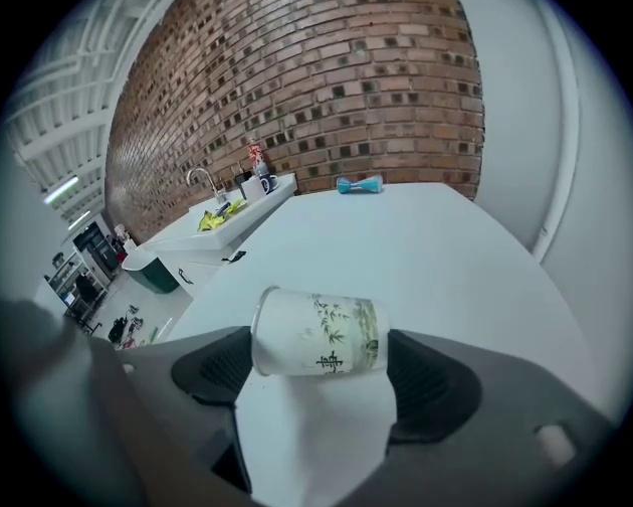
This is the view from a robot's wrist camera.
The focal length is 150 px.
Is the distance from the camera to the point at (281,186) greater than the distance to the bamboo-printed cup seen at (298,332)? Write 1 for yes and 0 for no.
1
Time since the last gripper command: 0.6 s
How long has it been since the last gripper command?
0.6 s
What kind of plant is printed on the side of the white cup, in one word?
Bamboo
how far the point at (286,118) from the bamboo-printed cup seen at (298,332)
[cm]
77.7 cm.
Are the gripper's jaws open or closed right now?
The jaws are partly open, with a cup between them.
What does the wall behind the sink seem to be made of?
It seems to be made of reddish-brown bricks.
